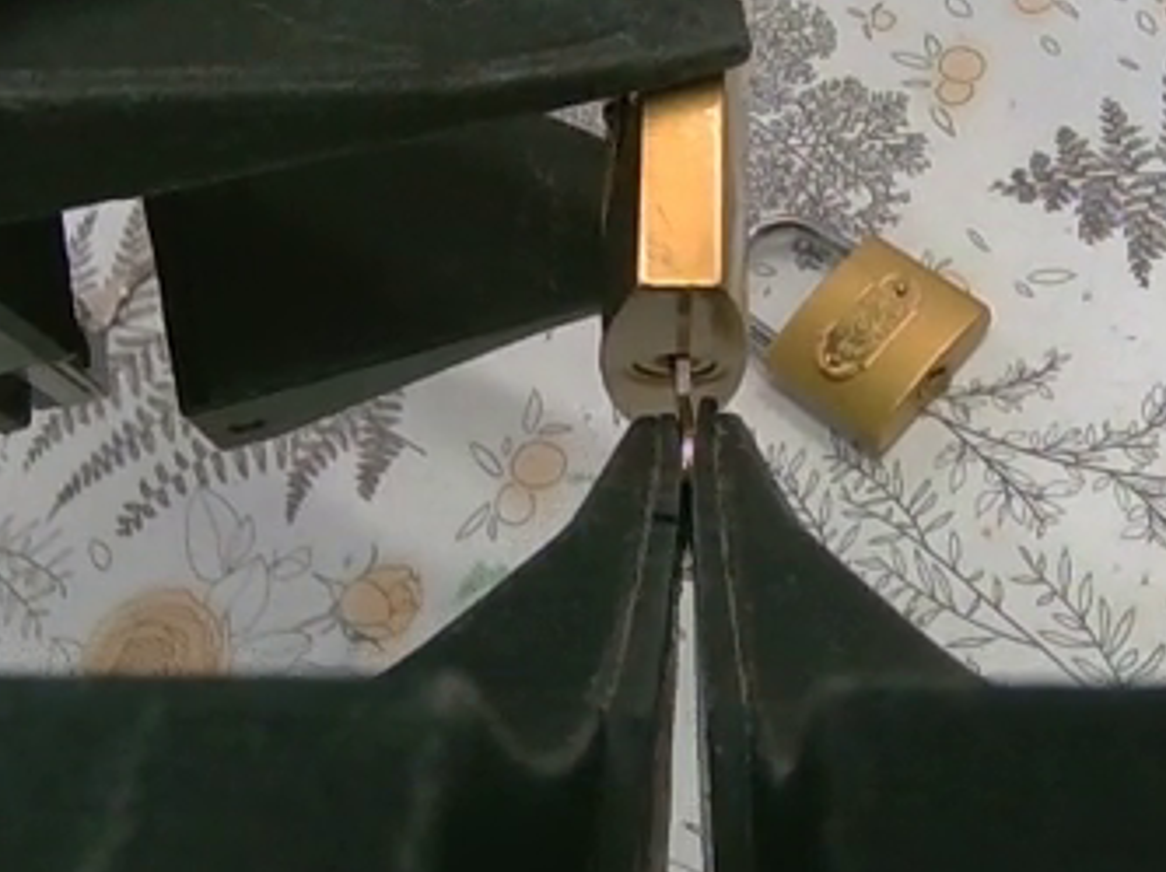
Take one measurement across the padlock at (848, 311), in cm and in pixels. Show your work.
Physical size ≈ 3.8 cm
Opposite edges: (791, 394), (895, 245)
Apparent size = √((895 - 791)² + (394 - 245)²) = 182 px
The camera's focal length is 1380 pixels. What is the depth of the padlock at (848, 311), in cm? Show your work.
Distance = focal length × physical size / apparent size = 1380 × 3.8 / 182 = 28.8 cm
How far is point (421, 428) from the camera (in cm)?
31.1
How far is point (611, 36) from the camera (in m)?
0.13
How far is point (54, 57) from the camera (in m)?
0.12
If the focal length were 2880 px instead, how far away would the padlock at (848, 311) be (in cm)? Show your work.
Distance = focal length × physical size / apparent size = 2880 × 3.8 / 182 = 60.1 cm
